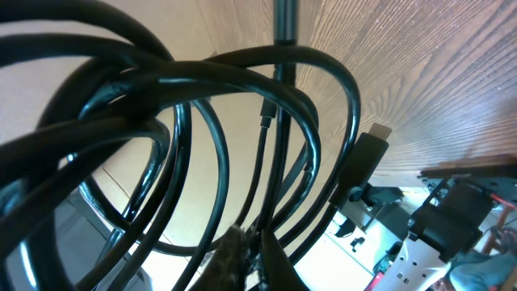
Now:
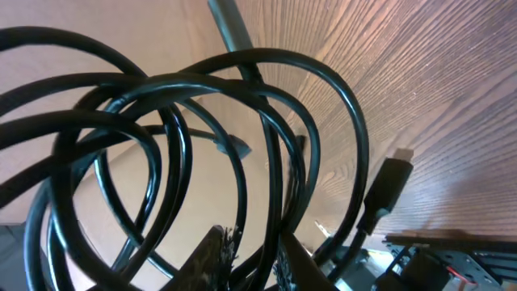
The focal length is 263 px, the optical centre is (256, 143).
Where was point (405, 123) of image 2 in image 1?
[441, 38]
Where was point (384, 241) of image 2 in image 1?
[419, 176]
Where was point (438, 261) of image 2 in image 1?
[480, 189]
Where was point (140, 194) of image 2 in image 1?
hidden
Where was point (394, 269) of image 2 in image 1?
[432, 202]
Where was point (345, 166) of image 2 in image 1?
[373, 102]
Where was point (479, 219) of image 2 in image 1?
out of view
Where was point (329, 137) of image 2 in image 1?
[353, 72]
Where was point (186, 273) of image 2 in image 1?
on the gripper
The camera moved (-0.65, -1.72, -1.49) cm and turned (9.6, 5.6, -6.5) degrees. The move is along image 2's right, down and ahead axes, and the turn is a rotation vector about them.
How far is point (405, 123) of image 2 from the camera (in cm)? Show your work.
In image 1: (441, 38)
Lens distortion: small
With the camera's turn undone = (441, 38) rotated by (-9.6, -5.6, 6.5) degrees = (405, 109)
Disparity in y = 109 - 123 = -14 px
Pixels from centre = 109 - 143 = -34 px
Depth = (focal length × move down - pixels from centre × move ahead) / disparity = (263 × (-1.72) - (-34) × (-1.49)) / (-14) = (-452.36 - 50.66) / (-14) = -503.02 / (-14) = 35.9 cm
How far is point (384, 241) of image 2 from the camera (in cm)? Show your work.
In image 1: (419, 176)
Lens distortion: small
With the camera's turn undone = (419, 176) rotated by (-9.6, -5.6, 6.5) degrees = (384, 236)
Disparity in y = 236 - 241 = -5 px, too small to triangulate
Depth by eye ≈ 61.9 cm
